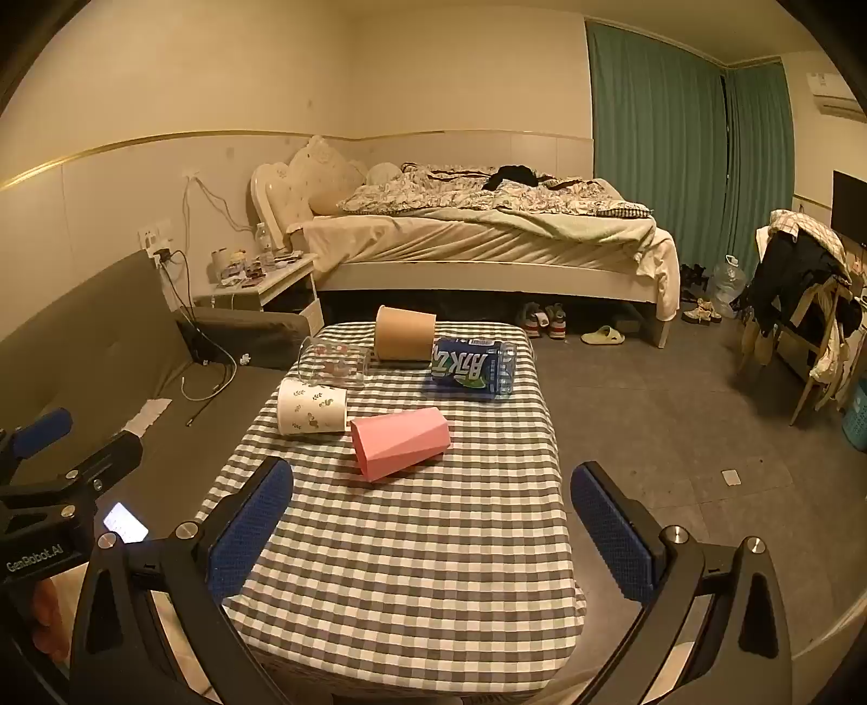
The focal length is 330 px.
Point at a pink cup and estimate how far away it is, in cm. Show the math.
Position in the image: (400, 443)
Edges: (355, 451), (449, 434)
Apparent span = sqrt((449 - 355)^2 + (451 - 434)^2) = 96 px
Actual span ≈ 10.0 cm
Distance = focal length * actual span / apparent span = 330 * 10.0 / 96 = 34.4 cm
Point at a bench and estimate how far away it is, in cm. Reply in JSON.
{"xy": [412, 559], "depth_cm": 26.2}
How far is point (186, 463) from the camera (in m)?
0.597
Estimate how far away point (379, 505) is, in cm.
31.5
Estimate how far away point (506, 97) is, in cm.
211.6
